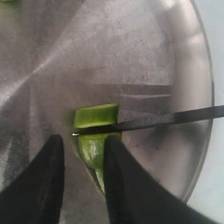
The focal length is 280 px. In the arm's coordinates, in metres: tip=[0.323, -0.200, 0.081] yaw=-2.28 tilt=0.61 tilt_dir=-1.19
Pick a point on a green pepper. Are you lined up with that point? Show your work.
Green pepper: at (95, 138)
Going straight down, the gripper lands at: (57, 147)
Offset right in the image ~ 0.018 m
Offset up in the image ~ 0.006 m
Image right, in the arm's axes = (cos(yaw), sin(yaw)) = (cos(-2.28), sin(-2.28)) = (-0.651, -0.759)
Image up, in the arm's axes = (-sin(yaw), cos(yaw)) = (0.759, -0.651)
Move = offset right * image right + offset up * image up = 0.018 * (-0.651, -0.759) + 0.006 * (0.759, -0.651) = (-0.007, -0.018) m
New position = tip + move = (0.323, -0.200) + (-0.007, -0.018) = (0.316, -0.218) m
Distance to move = sqrt((-0.007)**2 + (-0.018)**2) = 0.019 m
Lined up (within 0.02 m)? 0.019 < 0.02, so yes
